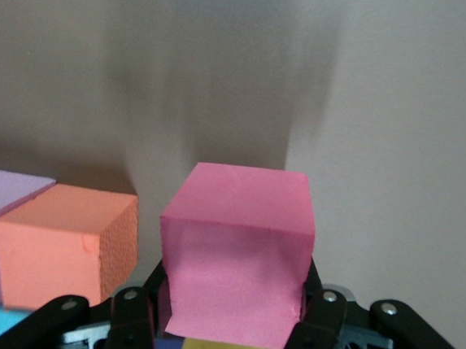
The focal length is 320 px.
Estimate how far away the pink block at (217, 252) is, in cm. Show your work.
True span: about 5.6 cm
Edges: (163, 247), (310, 262)
Span in pixels = sqrt((310 - 163)^2 + (262 - 247)^2) = 148 px
Distance = focal length * true span / span in pixels = 320 * 5.6 / 148 = 12.1 cm
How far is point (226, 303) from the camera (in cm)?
12.6
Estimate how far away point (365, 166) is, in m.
0.219
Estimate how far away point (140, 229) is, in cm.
24.1
